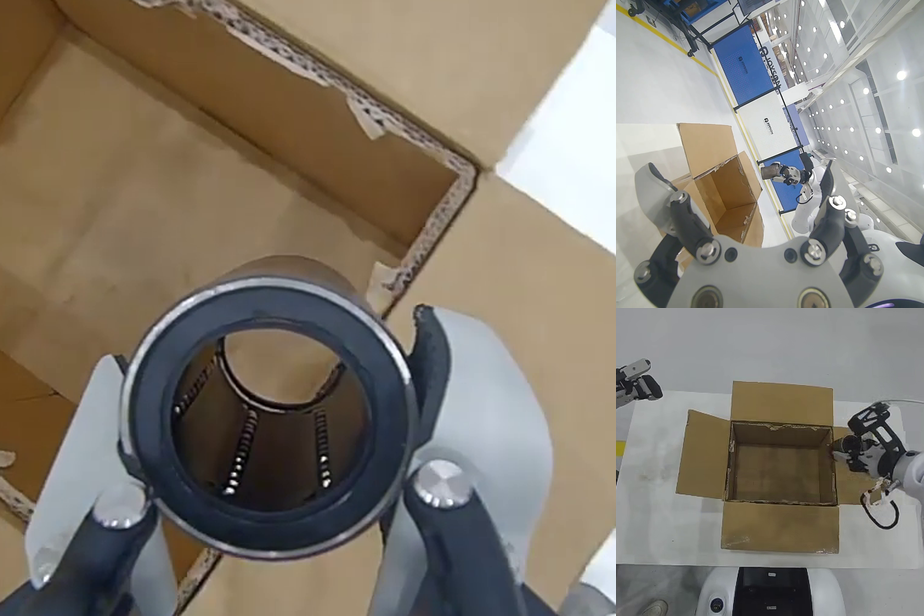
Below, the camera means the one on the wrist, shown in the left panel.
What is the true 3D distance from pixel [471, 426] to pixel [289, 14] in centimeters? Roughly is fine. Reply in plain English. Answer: About 21 cm apart.
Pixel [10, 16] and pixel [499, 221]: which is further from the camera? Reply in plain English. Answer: Pixel [10, 16] is the more distant one.
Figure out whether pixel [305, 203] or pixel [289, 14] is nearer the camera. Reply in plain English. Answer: That would be pixel [289, 14].
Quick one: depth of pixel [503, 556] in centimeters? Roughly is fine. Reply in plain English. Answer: Around 8 cm.
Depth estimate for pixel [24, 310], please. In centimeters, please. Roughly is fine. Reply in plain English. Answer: About 40 cm from the camera.
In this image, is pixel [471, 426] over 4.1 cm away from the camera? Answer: Yep.
